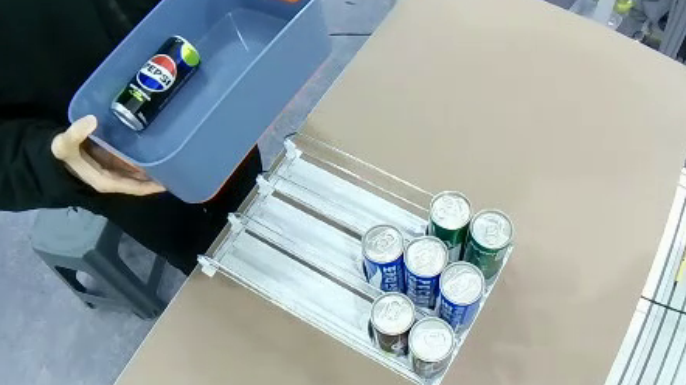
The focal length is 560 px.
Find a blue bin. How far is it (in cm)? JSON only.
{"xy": [250, 17], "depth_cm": 68.2}
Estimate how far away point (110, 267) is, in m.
1.483
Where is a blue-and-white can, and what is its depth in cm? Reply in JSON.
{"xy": [461, 281], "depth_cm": 61.7}
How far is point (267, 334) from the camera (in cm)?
76.8
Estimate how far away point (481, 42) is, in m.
0.924
